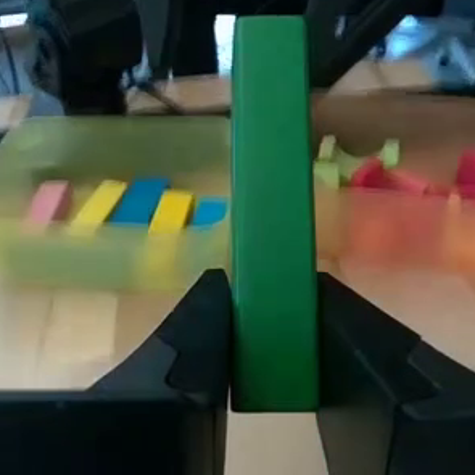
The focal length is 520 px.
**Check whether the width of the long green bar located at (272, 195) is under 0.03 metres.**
Yes

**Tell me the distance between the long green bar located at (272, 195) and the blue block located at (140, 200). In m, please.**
0.326 metres

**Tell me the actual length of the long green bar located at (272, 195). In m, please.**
0.075 metres

